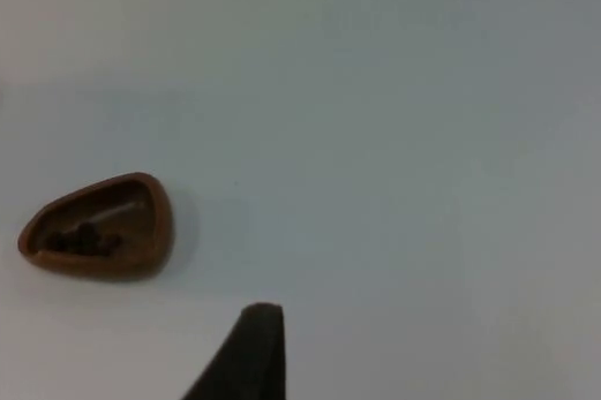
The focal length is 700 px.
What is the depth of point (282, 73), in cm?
56.2
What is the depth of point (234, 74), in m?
0.562
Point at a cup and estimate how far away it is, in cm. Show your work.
Pixel: (98, 225)
Edges: (25, 226), (172, 226)
Apparent size = 172 - 25 = 147 px
Physical size ≈ 9.3 cm
Depth = focal length × physical size / apparent size = 700 × 9.3 / 147 = 44.3 cm
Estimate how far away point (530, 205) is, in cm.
47.0
